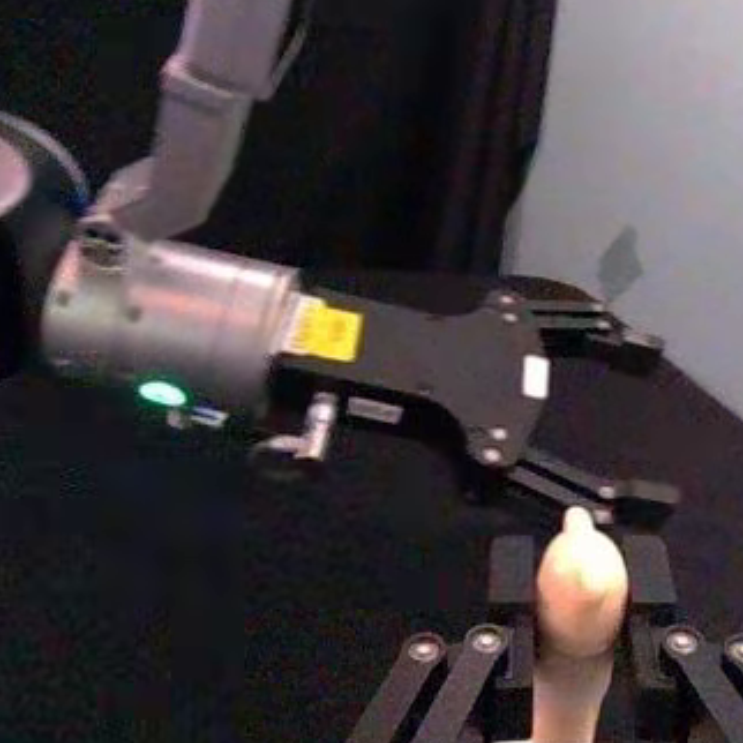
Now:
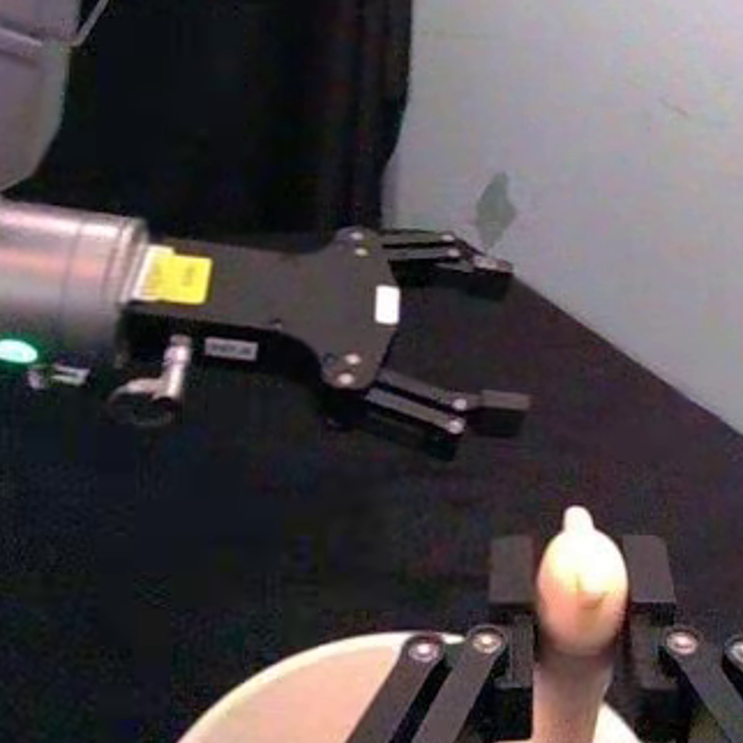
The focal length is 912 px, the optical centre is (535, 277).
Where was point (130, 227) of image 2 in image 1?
[286, 276]
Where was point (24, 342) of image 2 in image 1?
[173, 385]
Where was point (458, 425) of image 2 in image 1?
[604, 515]
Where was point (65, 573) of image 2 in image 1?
[185, 616]
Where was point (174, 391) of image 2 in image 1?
[317, 452]
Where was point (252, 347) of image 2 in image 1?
[396, 410]
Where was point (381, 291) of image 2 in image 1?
[530, 362]
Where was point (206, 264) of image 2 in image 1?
[356, 320]
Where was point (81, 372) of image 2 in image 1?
[220, 415]
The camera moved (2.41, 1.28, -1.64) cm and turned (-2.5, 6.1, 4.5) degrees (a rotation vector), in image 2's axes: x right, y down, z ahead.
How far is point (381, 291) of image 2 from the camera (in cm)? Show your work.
Same point in image 1: (530, 362)
Lens distortion: small
Without the rotation = (530, 362) rotated by (2.5, -6.1, -4.5) degrees = (438, 326)
Shift in x = 438 - 381 = 57 px
Pixels from centre = 438 - 535 = -97 px
Depth = (focal length * move right - pixels from centre * move ahead) / shift = (912 * 2.41 - (-97) * (-1.64)) / 57 = (2197.92 - 159.08) / 57 = 2038.84 / 57 = 35.8 cm
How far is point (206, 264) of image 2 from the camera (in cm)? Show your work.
Same point in image 1: (356, 320)
Lens distortion: small
Without the rotation = (356, 320) rotated by (2.5, -6.1, -4.5) degrees = (256, 299)
Shift in x = 256 - 206 = 50 px
Pixels from centre = 256 - 535 = -279 px
Depth = (focal length * move right - pixels from centre * move ahead) / shift = (912 * 2.41 - (-279) * (-1.64)) / 50 = (2197.92 - 457.56) / 50 = 1740.36 / 50 = 34.8 cm
